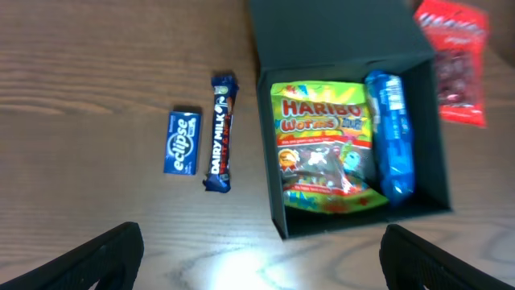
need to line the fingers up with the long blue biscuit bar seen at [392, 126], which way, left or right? right
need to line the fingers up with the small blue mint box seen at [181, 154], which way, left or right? left
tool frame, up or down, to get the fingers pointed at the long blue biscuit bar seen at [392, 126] down
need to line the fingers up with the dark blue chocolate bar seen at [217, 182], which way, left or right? left
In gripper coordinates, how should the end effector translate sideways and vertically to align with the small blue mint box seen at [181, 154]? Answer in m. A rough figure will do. left: 0.10m, then down: 0.08m
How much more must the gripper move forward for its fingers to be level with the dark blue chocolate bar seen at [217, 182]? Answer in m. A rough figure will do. 0.20m
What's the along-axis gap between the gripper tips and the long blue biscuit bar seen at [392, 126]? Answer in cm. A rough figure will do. 23cm
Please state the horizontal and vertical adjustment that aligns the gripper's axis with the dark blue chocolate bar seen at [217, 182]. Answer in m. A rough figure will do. left: 0.05m, then down: 0.11m
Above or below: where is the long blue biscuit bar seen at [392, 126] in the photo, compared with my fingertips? above
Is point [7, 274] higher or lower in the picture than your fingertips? lower
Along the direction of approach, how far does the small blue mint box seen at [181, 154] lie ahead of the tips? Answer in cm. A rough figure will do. 21cm
